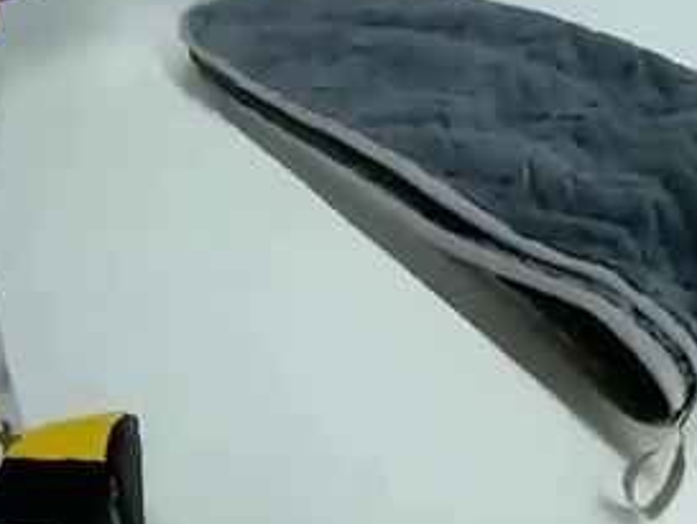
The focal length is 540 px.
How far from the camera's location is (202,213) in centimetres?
25.0

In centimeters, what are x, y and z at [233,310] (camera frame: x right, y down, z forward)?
(-4.6, 2.0, 21.4)

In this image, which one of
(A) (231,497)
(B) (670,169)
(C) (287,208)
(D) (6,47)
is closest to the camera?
(A) (231,497)

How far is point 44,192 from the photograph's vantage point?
270 millimetres

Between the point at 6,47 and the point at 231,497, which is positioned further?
the point at 6,47

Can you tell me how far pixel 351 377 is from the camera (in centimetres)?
19.1

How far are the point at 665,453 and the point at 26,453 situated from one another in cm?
18.3

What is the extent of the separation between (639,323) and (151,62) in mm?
348

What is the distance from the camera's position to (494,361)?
189mm

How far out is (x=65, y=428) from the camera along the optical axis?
100 millimetres

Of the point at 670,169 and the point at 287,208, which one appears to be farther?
the point at 287,208

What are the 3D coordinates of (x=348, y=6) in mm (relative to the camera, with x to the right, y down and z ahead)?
(-3, -153, 299)

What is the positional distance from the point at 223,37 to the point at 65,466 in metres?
0.273

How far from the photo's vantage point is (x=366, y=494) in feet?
0.535

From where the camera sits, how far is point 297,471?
0.559 feet

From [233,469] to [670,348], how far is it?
0.144 meters

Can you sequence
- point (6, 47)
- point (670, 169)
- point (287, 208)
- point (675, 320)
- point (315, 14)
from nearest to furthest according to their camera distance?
point (675, 320) < point (670, 169) < point (287, 208) < point (315, 14) < point (6, 47)

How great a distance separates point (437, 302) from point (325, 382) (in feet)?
0.176

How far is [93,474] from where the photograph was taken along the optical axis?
0.282 ft

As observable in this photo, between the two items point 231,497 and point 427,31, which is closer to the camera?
point 231,497

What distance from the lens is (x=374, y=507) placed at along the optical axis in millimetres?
160

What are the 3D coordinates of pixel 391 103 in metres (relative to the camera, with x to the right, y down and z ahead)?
(0.019, -0.070, 0.232)

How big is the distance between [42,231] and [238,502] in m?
0.175
